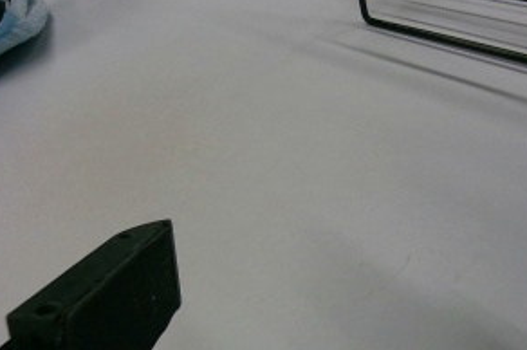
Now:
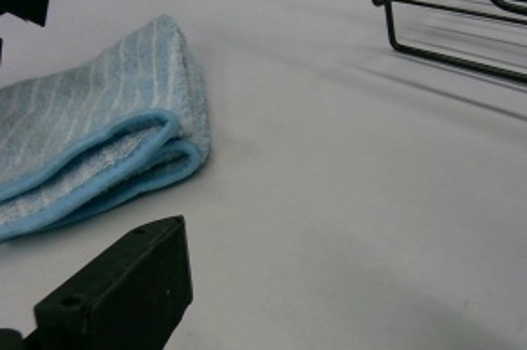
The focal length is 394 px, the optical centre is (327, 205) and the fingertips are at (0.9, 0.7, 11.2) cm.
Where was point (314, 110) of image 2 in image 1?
[285, 83]
